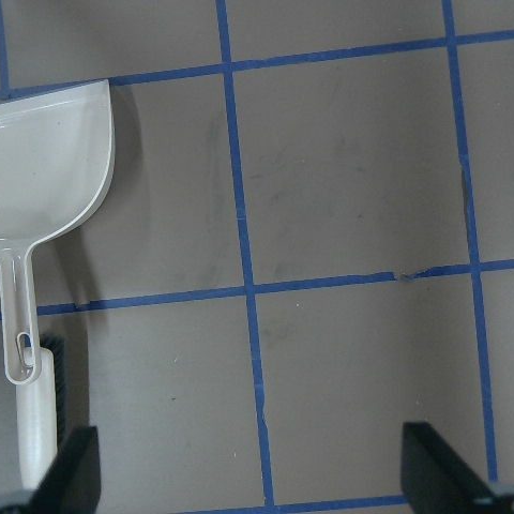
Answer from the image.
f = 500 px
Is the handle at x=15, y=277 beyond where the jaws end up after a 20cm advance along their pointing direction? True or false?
True
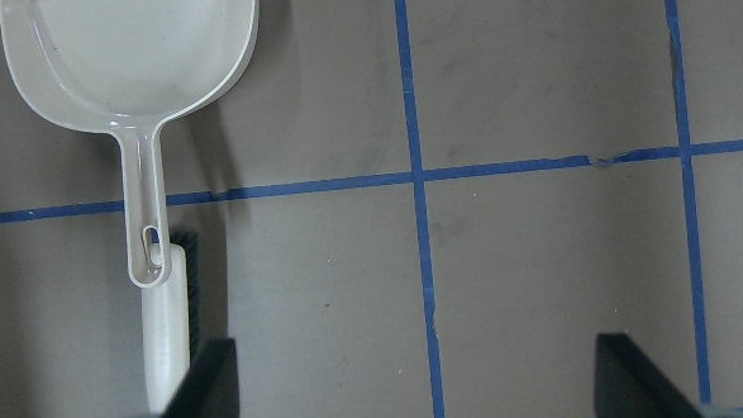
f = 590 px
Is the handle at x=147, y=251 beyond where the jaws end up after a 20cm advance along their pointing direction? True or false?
True
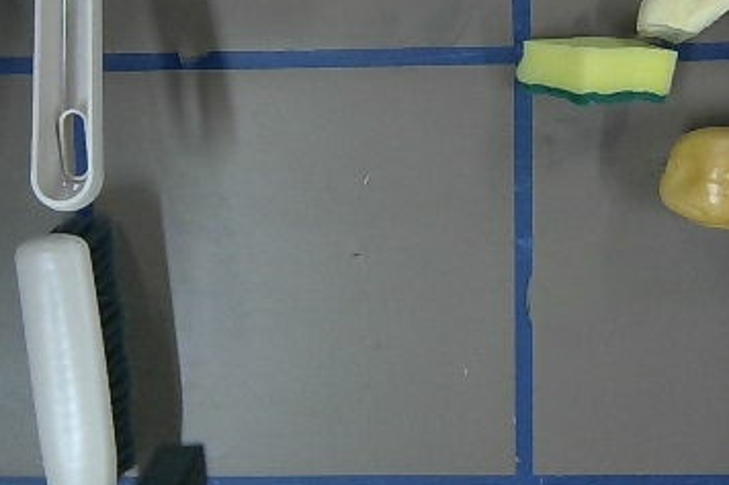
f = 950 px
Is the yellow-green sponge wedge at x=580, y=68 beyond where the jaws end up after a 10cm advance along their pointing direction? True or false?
True
